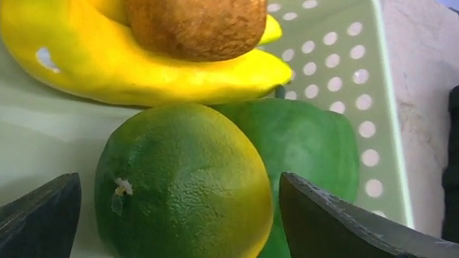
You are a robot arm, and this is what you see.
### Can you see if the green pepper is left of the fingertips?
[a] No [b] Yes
a

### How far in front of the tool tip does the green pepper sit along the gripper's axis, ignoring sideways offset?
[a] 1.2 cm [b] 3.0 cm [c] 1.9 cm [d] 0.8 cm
b

